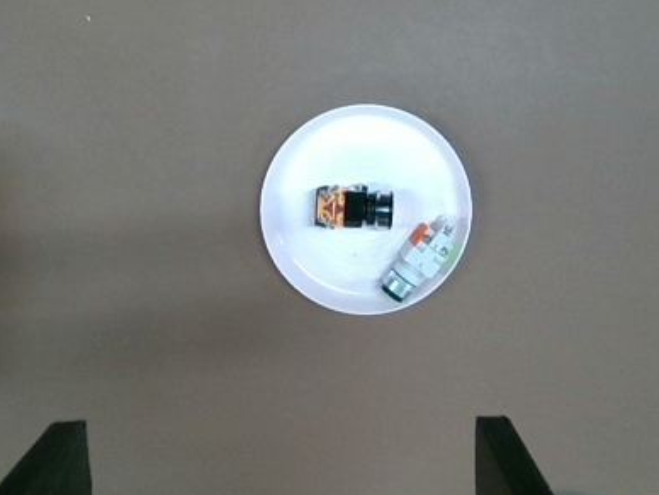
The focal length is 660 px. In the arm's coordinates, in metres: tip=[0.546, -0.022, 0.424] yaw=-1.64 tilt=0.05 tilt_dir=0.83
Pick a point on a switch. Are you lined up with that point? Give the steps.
Switch: at (420, 257)
Going straight down, the gripper lands at: (327, 223)
Offset right in the picture ≈ 0.078 m
Offset up in the picture ≈ -0.031 m
Picture right, in the arm's axes = (cos(yaw), sin(yaw)) = (cos(-1.64), sin(-1.64)) = (-0.069, -0.998)
Picture up, in the arm's axes = (-sin(yaw), cos(yaw)) = (0.998, -0.069)
Move = offset right × picture right + offset up × picture up = 0.078 × (-0.069, -0.998) + (-0.031) × (0.998, -0.069) = (-0.036, -0.076) m
Goal = tip + move = (0.546, -0.022) + (-0.036, -0.076) = (0.510, -0.098) m
Distance to move = √((-0.036)² + (-0.076)²) = 0.084 m
Lined up (within 0.02 m)? 0.084 ≥ 0.02, so no
